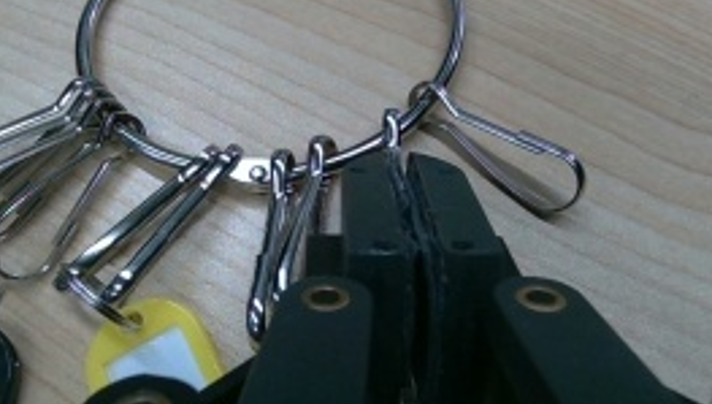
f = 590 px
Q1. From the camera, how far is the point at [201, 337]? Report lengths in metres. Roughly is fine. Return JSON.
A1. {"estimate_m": 0.11}

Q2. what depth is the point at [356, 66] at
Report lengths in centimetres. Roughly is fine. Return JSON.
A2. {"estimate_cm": 13}

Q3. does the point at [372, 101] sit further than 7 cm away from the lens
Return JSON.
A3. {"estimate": true}

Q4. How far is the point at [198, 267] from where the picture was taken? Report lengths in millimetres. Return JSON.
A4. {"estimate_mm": 116}

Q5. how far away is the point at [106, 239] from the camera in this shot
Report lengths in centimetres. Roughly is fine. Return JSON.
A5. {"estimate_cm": 11}

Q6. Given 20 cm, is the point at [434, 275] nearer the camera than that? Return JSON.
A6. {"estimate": true}

